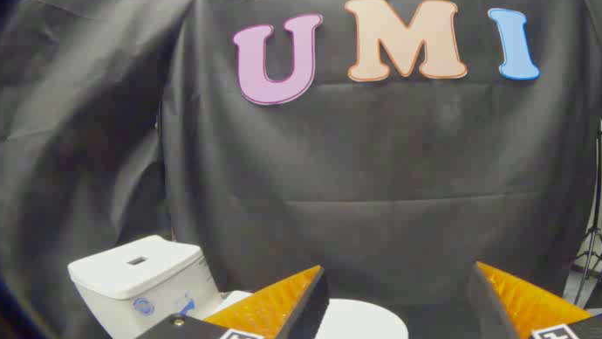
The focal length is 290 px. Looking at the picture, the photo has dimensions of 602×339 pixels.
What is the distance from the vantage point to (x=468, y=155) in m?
0.716

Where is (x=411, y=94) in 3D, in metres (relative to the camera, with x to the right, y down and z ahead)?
(0.308, -0.250, 0.754)

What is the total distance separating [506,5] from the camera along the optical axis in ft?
2.179

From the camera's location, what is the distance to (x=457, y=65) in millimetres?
712

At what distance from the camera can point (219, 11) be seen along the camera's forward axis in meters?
0.925

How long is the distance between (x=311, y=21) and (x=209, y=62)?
38.6 cm

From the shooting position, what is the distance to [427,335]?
28.92 inches

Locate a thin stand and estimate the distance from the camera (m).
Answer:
[597,229], 0.624 m

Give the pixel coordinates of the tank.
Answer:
(137,281)

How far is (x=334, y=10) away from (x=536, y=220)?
3.346 ft

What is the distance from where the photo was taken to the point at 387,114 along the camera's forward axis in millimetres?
773

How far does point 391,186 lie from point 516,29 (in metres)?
0.777

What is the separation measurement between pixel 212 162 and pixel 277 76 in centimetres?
37.0

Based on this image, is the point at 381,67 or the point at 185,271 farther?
the point at 381,67

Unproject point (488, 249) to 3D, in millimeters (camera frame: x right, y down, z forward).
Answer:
(533, 286, 685)

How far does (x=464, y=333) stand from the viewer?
0.701 metres

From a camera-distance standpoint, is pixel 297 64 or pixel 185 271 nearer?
pixel 185 271

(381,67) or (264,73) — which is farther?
(264,73)

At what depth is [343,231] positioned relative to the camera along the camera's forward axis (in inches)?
32.00
